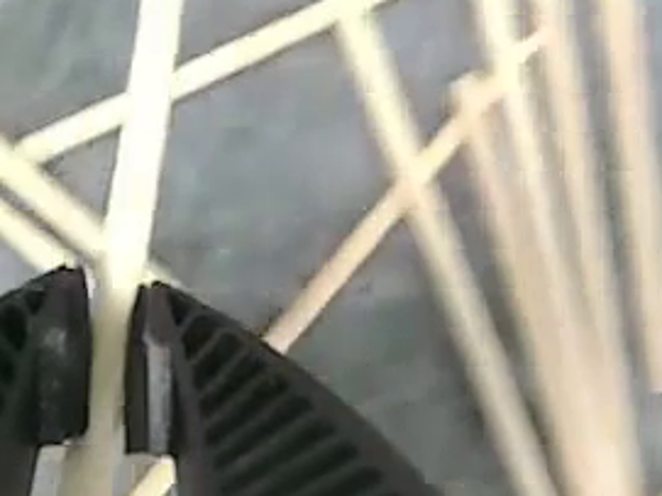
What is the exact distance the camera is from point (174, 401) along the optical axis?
0.115 metres

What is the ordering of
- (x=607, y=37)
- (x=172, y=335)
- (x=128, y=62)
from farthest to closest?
(x=607, y=37) > (x=128, y=62) > (x=172, y=335)

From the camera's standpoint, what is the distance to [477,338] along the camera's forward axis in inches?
9.90

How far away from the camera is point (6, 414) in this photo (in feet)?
0.347

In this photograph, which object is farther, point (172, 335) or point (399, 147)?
point (399, 147)

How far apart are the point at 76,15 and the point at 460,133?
88 mm

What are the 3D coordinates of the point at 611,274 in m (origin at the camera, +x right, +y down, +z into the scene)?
(0.063, 0.006, 0.263)

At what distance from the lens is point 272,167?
23.1 cm

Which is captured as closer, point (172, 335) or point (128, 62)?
point (172, 335)

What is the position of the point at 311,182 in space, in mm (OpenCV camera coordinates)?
(-4, -14, 235)

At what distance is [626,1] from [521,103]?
1.42 inches

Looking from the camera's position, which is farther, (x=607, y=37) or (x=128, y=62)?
(x=607, y=37)

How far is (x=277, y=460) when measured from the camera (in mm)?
104

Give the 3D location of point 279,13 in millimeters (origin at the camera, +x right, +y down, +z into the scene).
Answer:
(-10, -49, 228)

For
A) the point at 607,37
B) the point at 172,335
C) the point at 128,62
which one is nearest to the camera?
the point at 172,335

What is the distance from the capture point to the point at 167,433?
0.116 meters

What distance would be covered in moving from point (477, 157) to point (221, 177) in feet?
0.192

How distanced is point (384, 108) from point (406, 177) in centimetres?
1.6

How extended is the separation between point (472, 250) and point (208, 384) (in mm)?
141

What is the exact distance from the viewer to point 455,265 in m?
0.247

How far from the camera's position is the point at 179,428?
0.369 feet

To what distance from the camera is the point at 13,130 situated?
20.9cm
